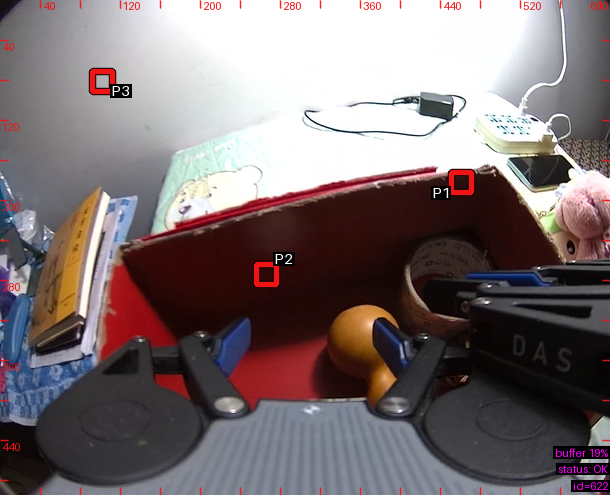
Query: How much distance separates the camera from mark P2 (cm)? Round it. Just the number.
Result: 22
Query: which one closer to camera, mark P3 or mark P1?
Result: mark P1
